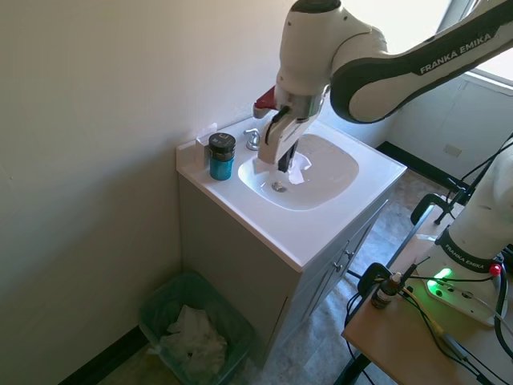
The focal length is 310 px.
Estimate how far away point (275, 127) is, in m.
0.544
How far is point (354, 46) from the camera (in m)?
0.458
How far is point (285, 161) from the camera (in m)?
0.683
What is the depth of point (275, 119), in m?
0.532
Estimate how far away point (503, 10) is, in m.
0.365
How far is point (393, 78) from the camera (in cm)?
41.1
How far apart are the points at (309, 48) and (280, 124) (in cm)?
13.3
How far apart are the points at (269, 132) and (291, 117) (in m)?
0.059
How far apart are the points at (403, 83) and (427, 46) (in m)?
0.049
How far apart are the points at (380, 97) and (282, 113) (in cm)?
17.2
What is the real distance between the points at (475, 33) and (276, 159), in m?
0.334
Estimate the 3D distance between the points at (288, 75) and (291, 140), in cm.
13.4
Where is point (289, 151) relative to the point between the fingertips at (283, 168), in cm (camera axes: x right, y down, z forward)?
0.8, -3.1, -6.1
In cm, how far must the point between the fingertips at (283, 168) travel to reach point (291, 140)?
12.0
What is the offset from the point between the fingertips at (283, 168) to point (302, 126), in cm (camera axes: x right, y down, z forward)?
3.1, -7.6, -9.3
